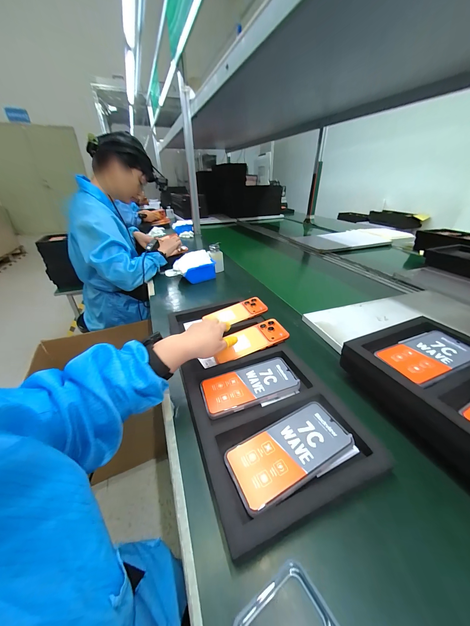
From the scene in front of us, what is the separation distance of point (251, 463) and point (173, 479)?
0.346 ft

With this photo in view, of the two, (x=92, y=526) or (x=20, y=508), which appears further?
(x=92, y=526)

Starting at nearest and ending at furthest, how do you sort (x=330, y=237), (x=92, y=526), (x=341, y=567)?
1. (x=92, y=526)
2. (x=341, y=567)
3. (x=330, y=237)

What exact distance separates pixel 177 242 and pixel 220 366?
0.737 m

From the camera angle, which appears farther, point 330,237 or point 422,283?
point 330,237

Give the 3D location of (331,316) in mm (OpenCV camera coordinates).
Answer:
(248, 10, 581)

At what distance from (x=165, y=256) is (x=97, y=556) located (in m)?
0.891

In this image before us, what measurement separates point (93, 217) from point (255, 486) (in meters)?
0.901

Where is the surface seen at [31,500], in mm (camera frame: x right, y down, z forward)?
(-141, 129, 156)

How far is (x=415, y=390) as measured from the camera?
0.303m

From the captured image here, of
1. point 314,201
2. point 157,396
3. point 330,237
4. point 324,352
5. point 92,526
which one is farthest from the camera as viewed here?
point 314,201

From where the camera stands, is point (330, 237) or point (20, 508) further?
point (330, 237)

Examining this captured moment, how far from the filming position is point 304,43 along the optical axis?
2.054 ft

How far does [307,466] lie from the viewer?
0.284m

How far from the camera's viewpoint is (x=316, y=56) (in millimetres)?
730

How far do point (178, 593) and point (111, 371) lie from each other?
34.2 cm

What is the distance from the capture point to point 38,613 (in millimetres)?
139

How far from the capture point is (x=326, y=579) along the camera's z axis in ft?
0.758

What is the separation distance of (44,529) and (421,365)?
18.71 inches

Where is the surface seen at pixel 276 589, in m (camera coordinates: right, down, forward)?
(0.039, 0.263, 0.215)

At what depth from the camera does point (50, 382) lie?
0.285m

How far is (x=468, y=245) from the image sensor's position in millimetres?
972

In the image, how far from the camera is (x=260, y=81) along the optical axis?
85.8 cm
